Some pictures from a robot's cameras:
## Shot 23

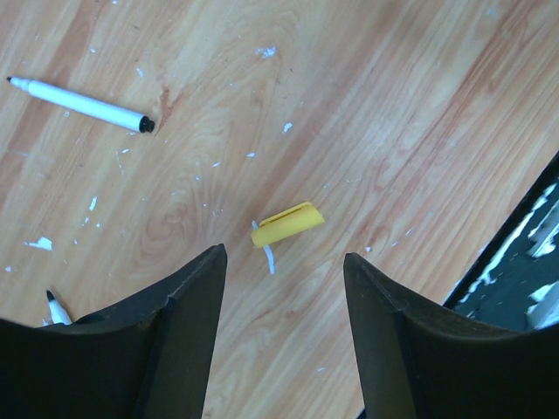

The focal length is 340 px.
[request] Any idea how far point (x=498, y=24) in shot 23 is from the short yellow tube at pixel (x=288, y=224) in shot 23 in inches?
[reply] 6.3
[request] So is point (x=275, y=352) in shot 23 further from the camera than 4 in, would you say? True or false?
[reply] True
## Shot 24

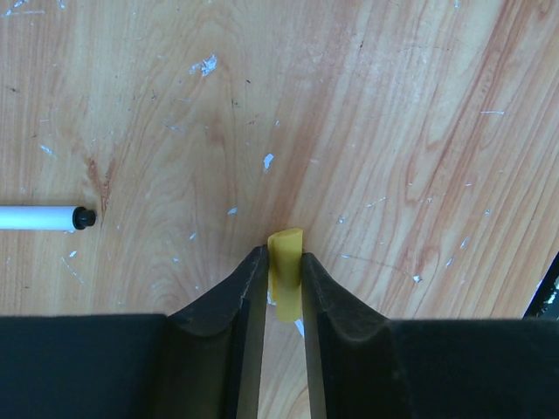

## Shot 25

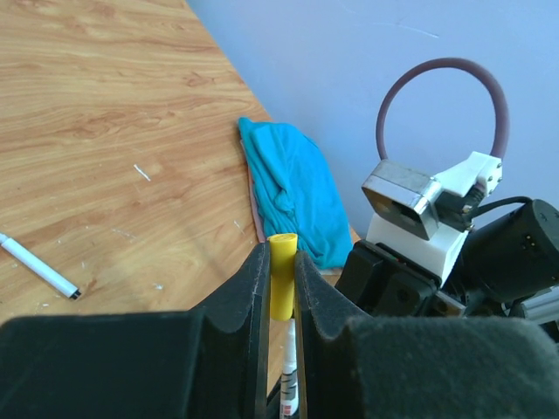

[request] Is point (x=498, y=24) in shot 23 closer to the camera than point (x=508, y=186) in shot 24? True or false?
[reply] False
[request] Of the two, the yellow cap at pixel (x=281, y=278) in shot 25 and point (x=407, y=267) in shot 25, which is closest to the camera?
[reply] yellow cap at pixel (x=281, y=278) in shot 25
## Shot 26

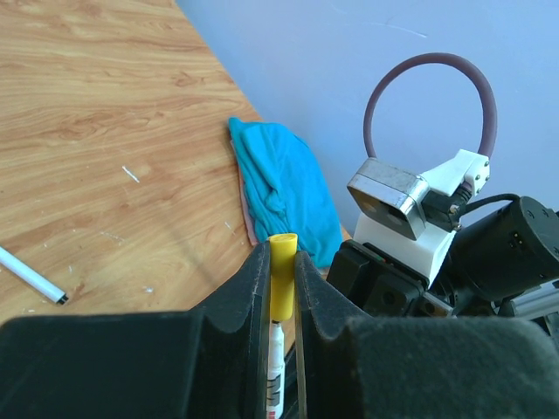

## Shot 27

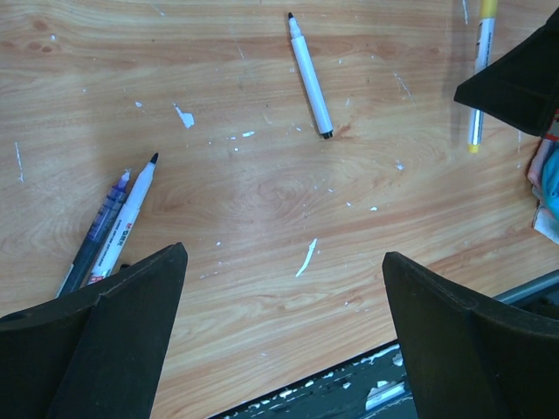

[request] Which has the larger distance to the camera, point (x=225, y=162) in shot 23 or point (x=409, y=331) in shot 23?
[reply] point (x=225, y=162) in shot 23
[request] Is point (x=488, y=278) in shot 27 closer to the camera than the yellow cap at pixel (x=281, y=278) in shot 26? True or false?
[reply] False
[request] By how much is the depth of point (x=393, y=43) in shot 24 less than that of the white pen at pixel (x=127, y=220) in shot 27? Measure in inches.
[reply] 3.0
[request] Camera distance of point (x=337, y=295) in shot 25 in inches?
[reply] 3.7
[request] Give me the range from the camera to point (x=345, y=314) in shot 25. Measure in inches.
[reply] 3.1
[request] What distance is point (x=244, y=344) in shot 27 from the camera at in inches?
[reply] 10.4
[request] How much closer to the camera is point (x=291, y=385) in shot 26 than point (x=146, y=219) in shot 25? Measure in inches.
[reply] 6.9
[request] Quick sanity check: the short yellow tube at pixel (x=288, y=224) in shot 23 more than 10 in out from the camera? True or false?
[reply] False
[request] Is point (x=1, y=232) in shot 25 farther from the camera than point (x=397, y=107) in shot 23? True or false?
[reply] True
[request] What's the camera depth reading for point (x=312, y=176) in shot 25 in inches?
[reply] 25.1
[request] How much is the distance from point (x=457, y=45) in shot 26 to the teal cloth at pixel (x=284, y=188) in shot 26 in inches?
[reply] 15.6
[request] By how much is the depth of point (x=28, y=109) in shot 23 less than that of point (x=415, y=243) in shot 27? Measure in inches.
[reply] 4.7
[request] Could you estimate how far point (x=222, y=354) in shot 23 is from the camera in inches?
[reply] 8.4
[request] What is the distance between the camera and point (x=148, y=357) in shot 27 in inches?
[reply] 4.4
